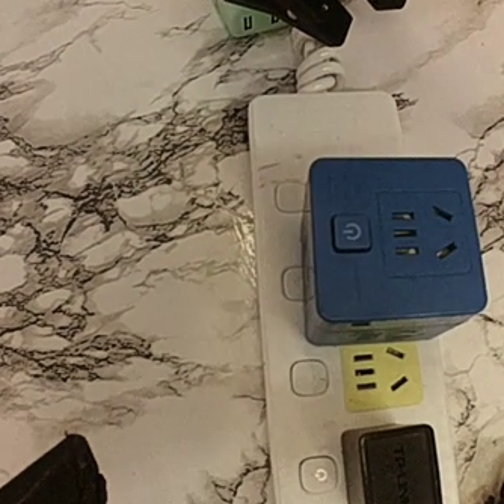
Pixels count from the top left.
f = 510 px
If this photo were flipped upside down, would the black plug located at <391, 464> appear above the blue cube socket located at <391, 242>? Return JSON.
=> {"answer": "yes"}
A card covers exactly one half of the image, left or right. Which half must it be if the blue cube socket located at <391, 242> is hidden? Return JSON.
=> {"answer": "right"}
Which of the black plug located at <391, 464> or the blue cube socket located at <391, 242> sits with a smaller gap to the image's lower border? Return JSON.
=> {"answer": "the black plug"}
